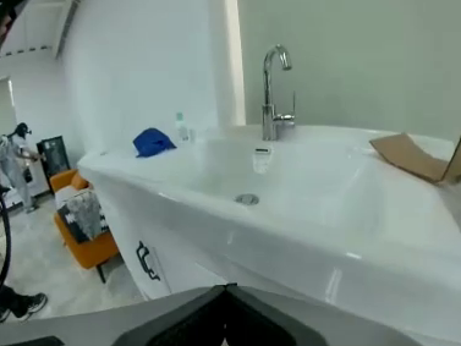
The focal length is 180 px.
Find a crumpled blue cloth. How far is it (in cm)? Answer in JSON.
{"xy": [151, 142], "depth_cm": 62.1}
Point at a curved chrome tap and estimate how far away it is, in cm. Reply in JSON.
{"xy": [270, 119], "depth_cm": 52.2}
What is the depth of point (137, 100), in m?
1.05
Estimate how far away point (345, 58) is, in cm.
48.7
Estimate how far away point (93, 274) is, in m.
1.05
